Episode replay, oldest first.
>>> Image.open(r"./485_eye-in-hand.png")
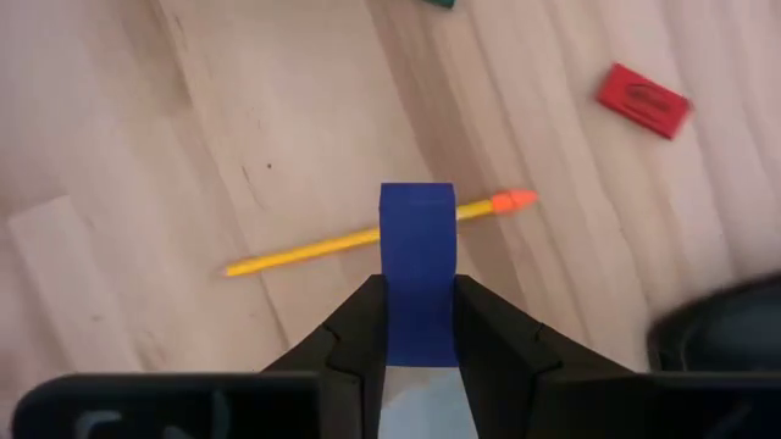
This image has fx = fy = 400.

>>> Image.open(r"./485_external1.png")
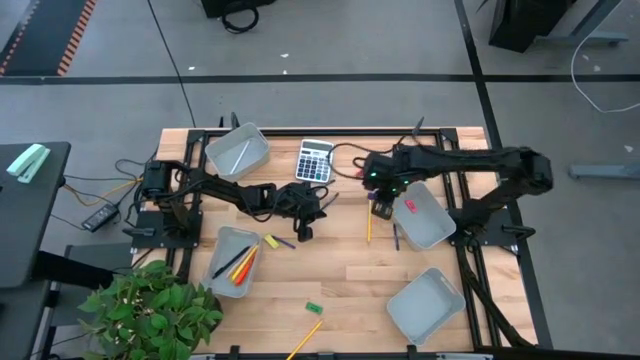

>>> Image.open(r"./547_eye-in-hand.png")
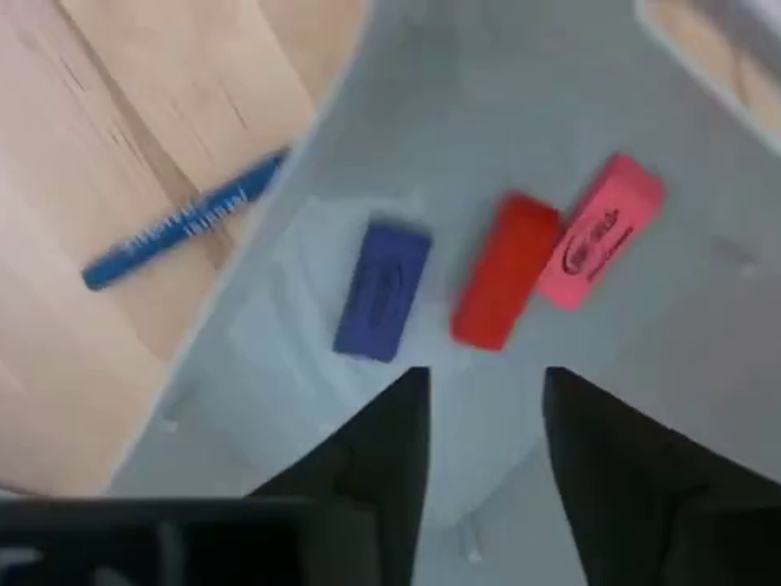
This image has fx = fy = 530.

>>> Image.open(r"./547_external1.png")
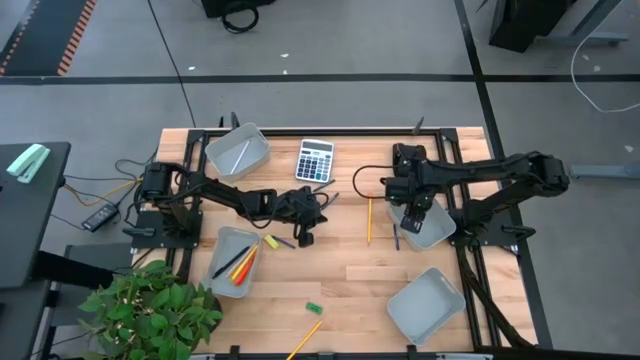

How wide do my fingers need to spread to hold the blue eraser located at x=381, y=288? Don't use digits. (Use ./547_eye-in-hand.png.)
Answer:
Two centimetres
